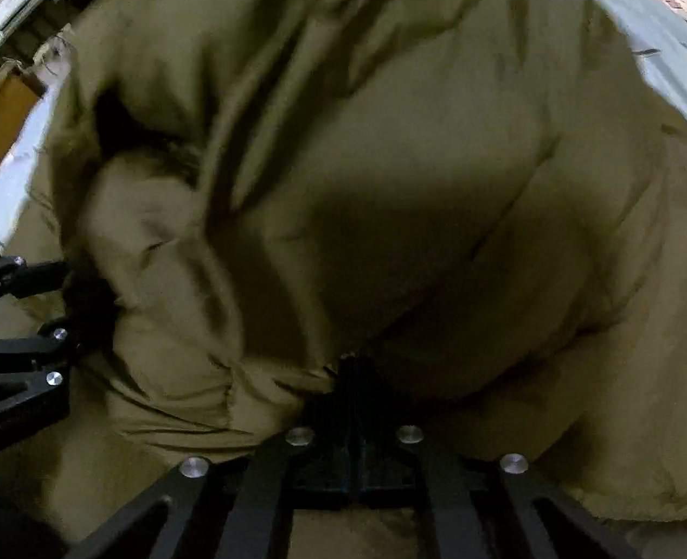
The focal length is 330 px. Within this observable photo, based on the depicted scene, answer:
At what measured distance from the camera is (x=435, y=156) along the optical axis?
0.084 metres

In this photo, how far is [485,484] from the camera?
0.209ft

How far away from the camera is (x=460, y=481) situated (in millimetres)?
60

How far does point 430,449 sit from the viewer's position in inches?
2.87

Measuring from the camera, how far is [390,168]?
86 millimetres

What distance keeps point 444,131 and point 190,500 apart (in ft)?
0.358

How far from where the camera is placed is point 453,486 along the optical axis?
0.194ft

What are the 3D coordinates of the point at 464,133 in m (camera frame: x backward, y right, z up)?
(-0.081, 0.033, 0.040)

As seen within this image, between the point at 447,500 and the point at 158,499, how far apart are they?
62 mm

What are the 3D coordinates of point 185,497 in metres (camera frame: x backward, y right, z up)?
(-0.054, -0.034, -0.046)

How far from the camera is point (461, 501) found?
54 mm

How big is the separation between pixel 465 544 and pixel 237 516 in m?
0.044

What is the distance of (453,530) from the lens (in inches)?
1.82

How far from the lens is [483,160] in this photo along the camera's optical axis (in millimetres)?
82

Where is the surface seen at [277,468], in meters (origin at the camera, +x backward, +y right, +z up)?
(-0.068, -0.016, -0.044)
